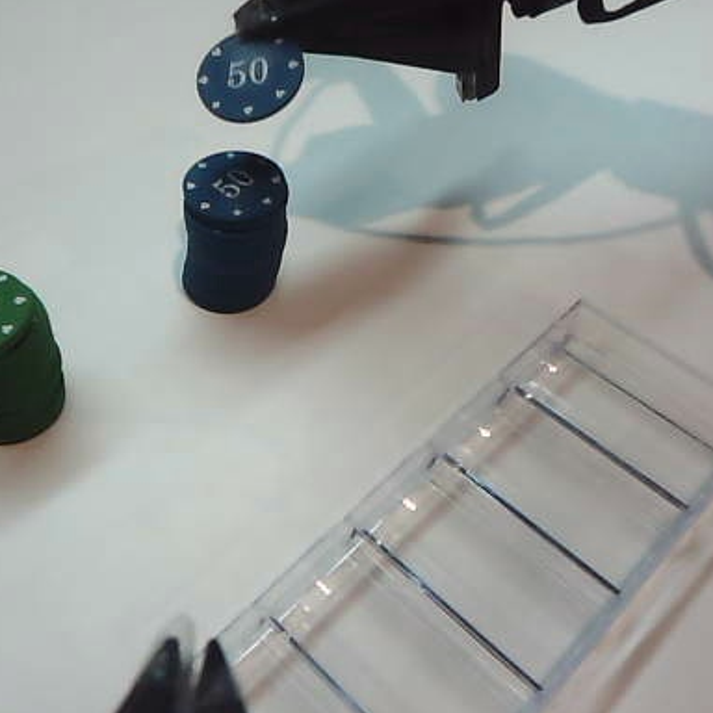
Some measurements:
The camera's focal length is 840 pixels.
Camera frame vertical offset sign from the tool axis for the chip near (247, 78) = up
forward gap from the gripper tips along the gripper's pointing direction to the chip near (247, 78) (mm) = 231
